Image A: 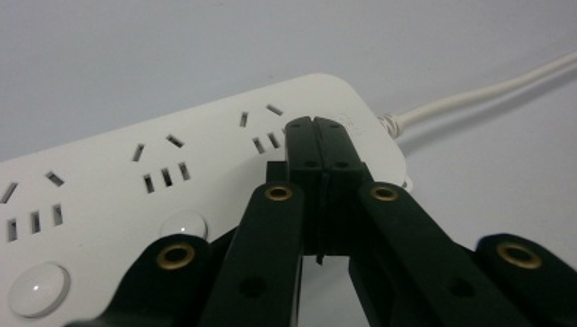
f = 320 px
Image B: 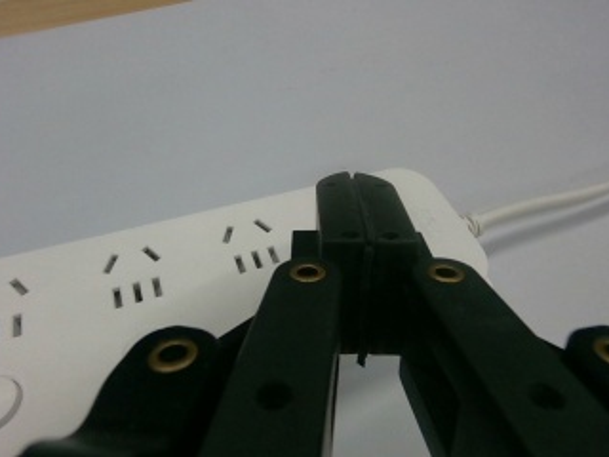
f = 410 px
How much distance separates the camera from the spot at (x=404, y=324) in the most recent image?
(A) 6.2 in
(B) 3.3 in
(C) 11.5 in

B

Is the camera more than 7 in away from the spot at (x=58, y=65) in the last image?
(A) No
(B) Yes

B

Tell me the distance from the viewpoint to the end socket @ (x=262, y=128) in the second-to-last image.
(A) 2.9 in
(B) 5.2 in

B

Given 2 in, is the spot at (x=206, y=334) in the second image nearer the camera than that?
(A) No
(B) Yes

A

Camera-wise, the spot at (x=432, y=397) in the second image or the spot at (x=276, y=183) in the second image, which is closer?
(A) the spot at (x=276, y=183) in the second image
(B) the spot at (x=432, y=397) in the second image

B

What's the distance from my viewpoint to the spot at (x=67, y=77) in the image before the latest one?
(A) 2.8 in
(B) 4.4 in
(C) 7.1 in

C

